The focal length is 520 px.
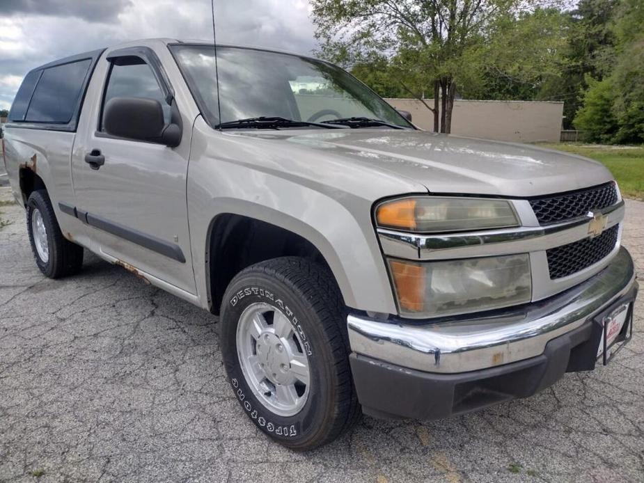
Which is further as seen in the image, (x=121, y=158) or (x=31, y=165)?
(x=31, y=165)

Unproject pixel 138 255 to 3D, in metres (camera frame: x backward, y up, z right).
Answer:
(-3.11, -0.08, -1.09)

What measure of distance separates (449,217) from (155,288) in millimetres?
3156

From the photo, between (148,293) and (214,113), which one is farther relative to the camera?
(148,293)

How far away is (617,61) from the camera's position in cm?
1705

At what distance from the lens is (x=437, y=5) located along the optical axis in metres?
13.0

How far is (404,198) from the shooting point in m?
1.74

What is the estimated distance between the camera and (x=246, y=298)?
88.3 inches

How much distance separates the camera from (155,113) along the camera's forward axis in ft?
8.18

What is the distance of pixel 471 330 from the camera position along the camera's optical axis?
1.73 metres

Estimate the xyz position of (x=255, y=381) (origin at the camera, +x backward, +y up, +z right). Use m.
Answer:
(-2.40, -0.64, -0.30)

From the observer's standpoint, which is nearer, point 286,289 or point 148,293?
point 286,289

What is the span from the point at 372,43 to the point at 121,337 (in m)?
12.3

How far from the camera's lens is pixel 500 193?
5.88 ft

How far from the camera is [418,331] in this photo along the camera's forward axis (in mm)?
1718

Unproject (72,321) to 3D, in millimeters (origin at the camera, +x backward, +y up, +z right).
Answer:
(-3629, -553, -1730)

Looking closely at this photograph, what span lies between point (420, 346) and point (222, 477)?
3.27 ft

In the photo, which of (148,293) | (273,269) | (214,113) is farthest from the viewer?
(148,293)

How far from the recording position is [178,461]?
2.16 metres

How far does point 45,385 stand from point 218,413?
3.29 feet

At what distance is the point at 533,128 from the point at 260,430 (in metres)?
36.5

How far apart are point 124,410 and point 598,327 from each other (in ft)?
6.99

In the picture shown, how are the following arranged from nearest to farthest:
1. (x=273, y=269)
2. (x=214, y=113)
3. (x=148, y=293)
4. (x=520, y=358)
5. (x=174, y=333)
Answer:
(x=520, y=358) < (x=273, y=269) < (x=214, y=113) < (x=174, y=333) < (x=148, y=293)
